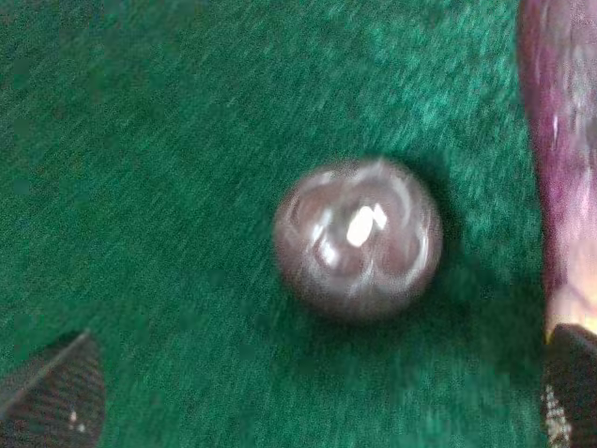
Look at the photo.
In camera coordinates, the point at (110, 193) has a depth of 23 cm.
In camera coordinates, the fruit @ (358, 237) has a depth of 18 cm.
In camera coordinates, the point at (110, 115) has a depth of 24 cm.
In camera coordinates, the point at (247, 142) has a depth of 24 cm.
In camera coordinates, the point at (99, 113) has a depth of 24 cm.
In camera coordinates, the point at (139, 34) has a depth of 24 cm.
